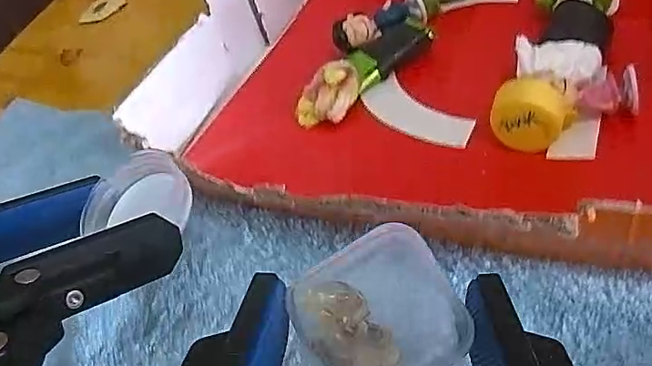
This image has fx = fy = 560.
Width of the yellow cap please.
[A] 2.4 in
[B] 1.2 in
[B] 1.2 in
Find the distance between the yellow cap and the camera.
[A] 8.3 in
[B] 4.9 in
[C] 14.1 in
[A] 8.3 in
